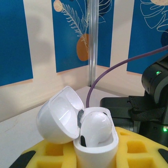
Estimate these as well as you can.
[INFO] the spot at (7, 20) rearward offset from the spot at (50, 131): 443 millimeters
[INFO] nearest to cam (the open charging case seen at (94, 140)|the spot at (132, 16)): the open charging case seen at (94, 140)
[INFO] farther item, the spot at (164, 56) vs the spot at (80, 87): the spot at (80, 87)
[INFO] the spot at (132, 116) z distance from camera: 192 millimeters
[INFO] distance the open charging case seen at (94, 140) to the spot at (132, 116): 141 millimeters
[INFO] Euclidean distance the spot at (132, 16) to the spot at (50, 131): 746 millimeters
